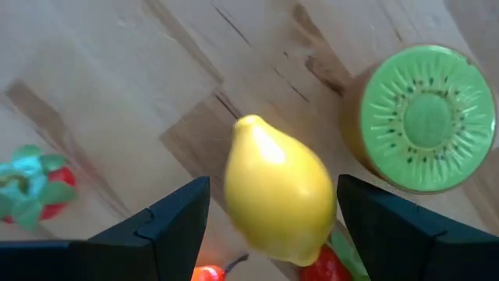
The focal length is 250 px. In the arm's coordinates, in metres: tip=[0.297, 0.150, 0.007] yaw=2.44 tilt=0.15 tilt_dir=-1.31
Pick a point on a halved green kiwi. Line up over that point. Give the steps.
Halved green kiwi: at (425, 117)
Going straight down, the gripper lands at: (278, 183)
Offset right in the image ≈ 0.046 m
Offset up in the image ≈ 0.032 m
Image right, in the arm's axes = (cos(yaw), sin(yaw)) = (cos(2.44), sin(2.44)) = (-0.764, 0.645)
Image up, in the arm's axes = (-sin(yaw), cos(yaw)) = (-0.645, -0.764)
Move = offset right × image right + offset up × image up = 0.046 × (-0.764, 0.645) + 0.032 × (-0.645, -0.764) = (-0.056, 0.005) m
Target = tip + move = (0.297, 0.150) + (-0.056, 0.005) = (0.241, 0.155) m
Distance to move = √((-0.056)² + 0.005²) = 0.056 m
Lined up before the move (within 0.02 m)? 0.056 ≥ 0.02, so no
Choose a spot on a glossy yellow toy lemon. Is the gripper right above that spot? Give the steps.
Glossy yellow toy lemon: at (278, 200)
Going straight down, the gripper lands at: (278, 183)
Offset right in the image ≈ 0.000 m
Offset up in the image ≈ 0.006 m, after correcting for the viewing angle (in raw pixels, the point is below the landing spot)
Image right, in the arm's axes = (cos(yaw), sin(yaw)) = (cos(2.44), sin(2.44)) = (-0.764, 0.645)
Image up, in the arm's axes = (-sin(yaw), cos(yaw)) = (-0.645, -0.764)
Move = offset right × image right + offset up × image up = 0.000 × (-0.764, 0.645) + 0.006 × (-0.645, -0.764) = (-0.004, -0.005) m
Target = tip + move = (0.297, 0.150) + (-0.004, -0.005) = (0.293, 0.145) m
Distance to move = √((-0.004)² + (-0.005)²) = 0.006 m
Lined up (within 0.02 m)? 0.006 < 0.02, so yes
